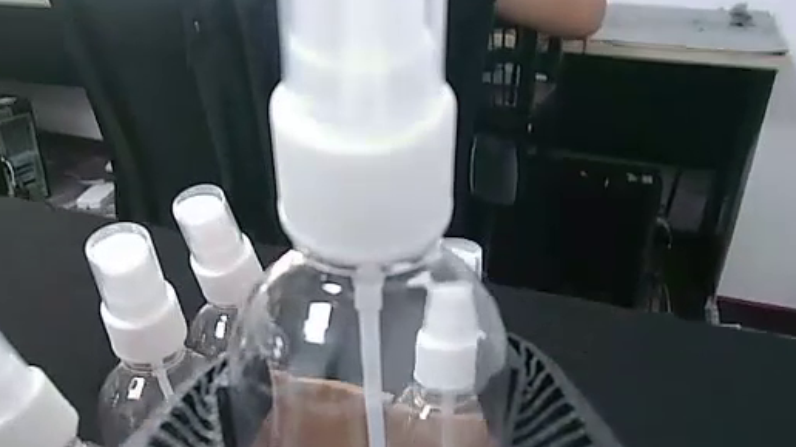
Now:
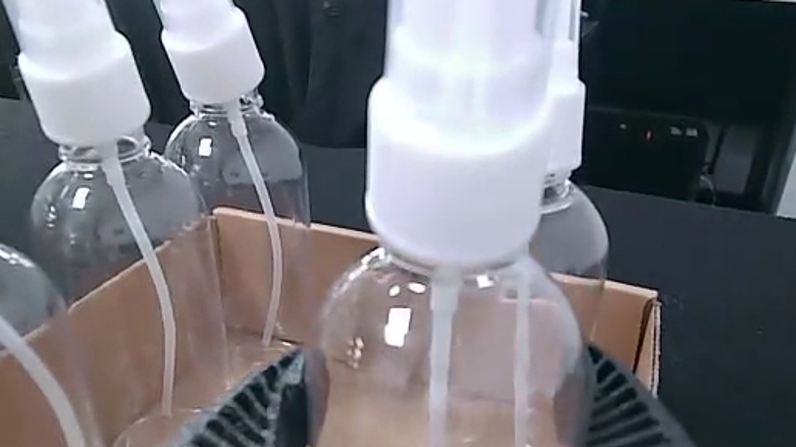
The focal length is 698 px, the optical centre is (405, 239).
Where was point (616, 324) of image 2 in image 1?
out of view
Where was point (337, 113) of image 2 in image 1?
hidden
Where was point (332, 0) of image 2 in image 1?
hidden
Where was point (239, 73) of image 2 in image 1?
[244, 278]
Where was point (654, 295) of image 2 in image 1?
hidden
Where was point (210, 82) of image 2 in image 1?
[223, 287]
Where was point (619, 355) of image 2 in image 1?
out of view
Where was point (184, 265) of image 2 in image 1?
hidden
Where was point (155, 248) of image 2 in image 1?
hidden
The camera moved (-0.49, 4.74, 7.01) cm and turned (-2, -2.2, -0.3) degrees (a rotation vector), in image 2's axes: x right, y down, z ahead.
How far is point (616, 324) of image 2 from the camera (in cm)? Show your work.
Same point in image 1: out of view, so can't triangulate
Depth by eye ≈ 19.5 cm
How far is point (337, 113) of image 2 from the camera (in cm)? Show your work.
Same point in image 1: hidden, so can't triangulate
Depth by eye ≈ 63.4 cm
